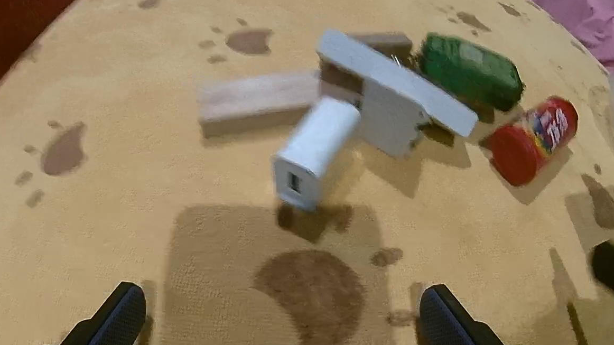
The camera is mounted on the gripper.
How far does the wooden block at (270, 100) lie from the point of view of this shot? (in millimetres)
Approximately 167 millimetres.

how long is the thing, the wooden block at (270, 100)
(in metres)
Approximately 0.064 metres.

